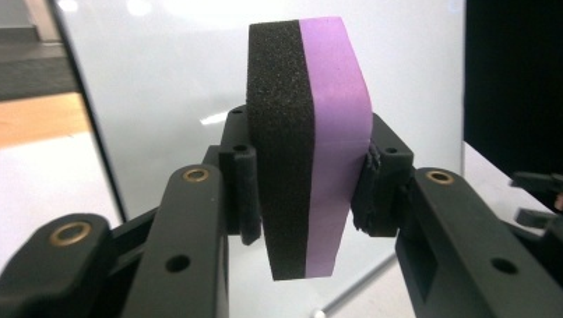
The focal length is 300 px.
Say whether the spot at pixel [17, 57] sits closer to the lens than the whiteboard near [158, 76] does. no
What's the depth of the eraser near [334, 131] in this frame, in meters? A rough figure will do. 0.09 meters
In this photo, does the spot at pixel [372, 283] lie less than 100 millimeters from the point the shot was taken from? no
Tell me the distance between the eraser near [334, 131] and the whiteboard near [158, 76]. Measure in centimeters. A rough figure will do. 11 centimeters
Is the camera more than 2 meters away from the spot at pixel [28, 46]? no
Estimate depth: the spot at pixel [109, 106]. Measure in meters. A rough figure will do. 0.15 meters
